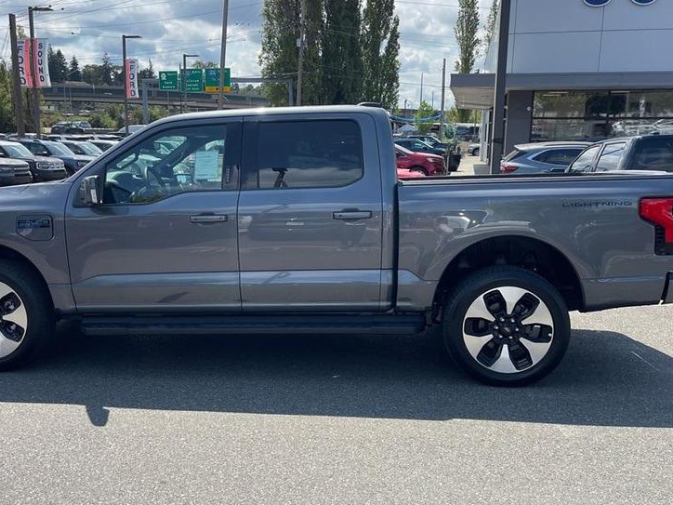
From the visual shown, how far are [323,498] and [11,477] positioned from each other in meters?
1.67

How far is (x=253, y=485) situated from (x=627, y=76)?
21155 mm

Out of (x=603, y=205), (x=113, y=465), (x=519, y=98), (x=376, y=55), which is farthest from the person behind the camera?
(x=376, y=55)

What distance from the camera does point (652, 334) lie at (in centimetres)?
646

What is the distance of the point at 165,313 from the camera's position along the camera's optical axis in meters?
5.12

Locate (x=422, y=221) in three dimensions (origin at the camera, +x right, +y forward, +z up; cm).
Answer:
(60, 485, 22)

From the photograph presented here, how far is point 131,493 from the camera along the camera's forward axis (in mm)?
3475

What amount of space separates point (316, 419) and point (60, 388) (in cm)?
192

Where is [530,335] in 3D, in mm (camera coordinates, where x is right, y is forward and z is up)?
(1377, 4970, -588)

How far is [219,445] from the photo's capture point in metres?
4.01

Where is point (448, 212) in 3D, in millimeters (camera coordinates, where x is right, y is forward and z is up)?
(783, 4841, 282)

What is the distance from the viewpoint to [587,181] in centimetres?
497

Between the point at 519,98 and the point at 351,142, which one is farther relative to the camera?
the point at 519,98

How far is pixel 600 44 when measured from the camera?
74.0 ft

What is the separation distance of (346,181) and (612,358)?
2.68 metres

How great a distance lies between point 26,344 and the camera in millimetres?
5069

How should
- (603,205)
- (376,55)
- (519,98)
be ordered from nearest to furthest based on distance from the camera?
(603,205), (519,98), (376,55)

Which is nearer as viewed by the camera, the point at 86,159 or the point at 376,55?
the point at 86,159

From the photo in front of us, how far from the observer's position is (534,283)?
16.1 ft

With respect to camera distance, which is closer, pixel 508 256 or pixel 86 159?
pixel 508 256

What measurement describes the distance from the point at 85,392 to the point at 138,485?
1.49 m

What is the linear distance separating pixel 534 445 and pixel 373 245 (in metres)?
1.68

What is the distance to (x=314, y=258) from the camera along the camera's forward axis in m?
4.92
